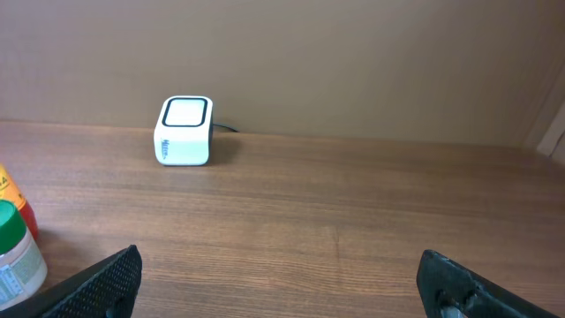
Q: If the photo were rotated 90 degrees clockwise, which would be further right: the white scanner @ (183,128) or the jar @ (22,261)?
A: The white scanner
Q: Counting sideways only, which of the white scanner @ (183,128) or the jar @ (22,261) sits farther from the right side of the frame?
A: The jar
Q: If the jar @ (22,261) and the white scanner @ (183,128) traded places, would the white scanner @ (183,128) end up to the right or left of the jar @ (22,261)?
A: Left
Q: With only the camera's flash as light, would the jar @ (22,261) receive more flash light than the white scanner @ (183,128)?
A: Yes
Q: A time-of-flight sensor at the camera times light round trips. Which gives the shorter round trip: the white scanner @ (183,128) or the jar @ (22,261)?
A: The jar
